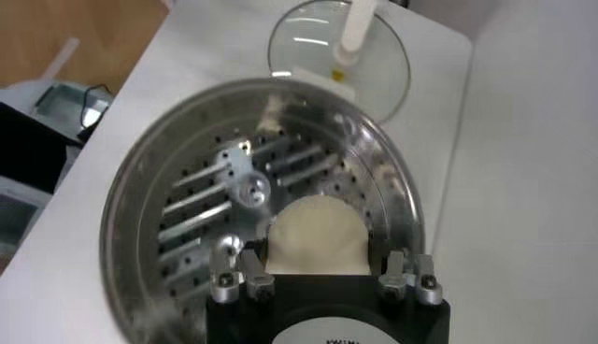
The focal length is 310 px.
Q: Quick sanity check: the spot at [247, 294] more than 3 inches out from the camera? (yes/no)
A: Yes
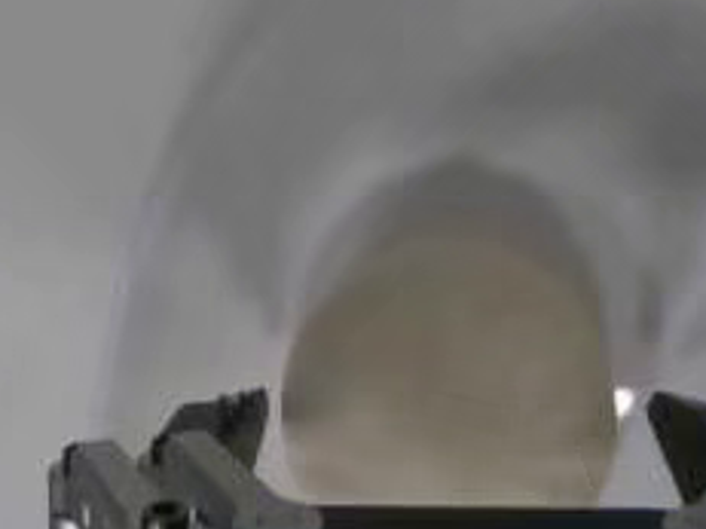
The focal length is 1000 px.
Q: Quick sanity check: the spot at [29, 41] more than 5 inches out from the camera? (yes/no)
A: Yes
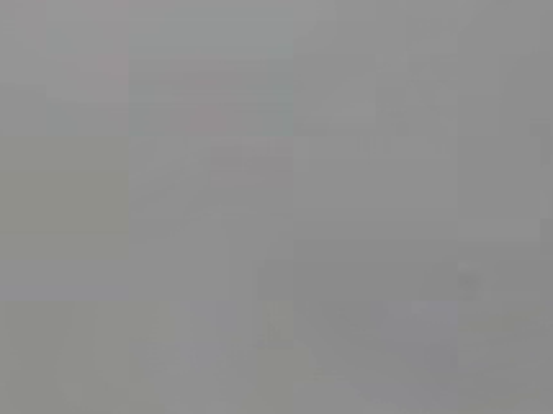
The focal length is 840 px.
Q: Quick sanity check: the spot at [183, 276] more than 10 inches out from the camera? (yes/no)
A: Yes
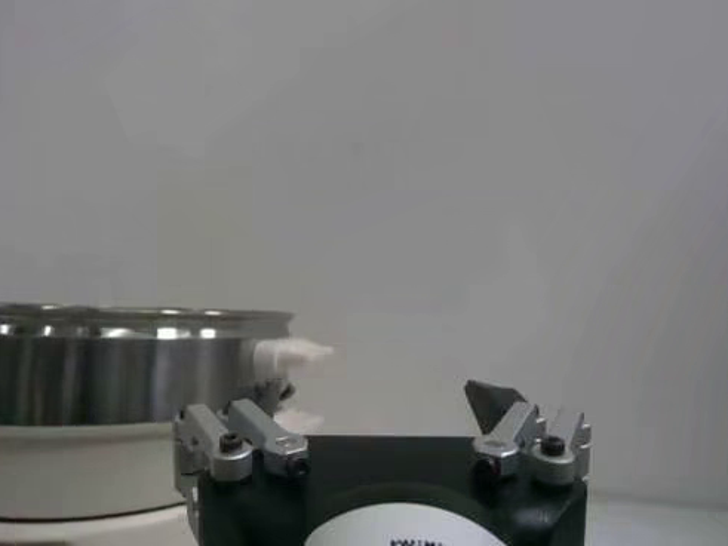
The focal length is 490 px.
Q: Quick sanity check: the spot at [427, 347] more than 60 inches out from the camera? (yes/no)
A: No
